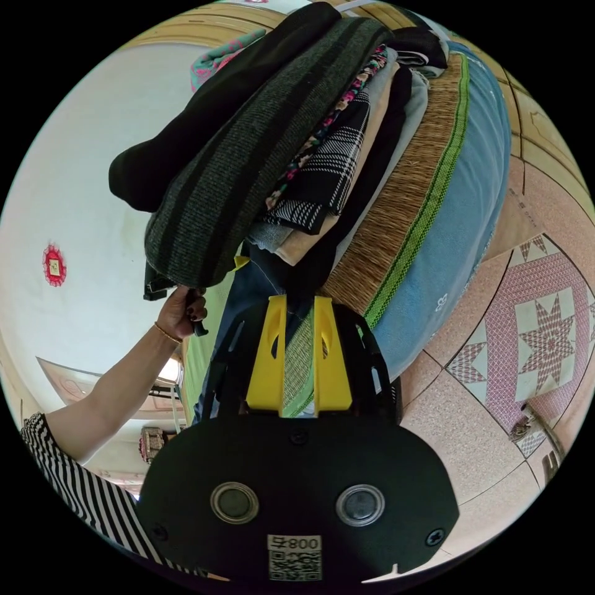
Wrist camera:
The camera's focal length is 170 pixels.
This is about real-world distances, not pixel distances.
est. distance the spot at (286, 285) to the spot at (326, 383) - 17.3 cm
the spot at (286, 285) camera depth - 22.9 cm
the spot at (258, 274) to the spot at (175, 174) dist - 29.4 cm
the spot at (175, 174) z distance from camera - 9.5 cm
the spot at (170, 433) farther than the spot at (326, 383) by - 209.4 cm
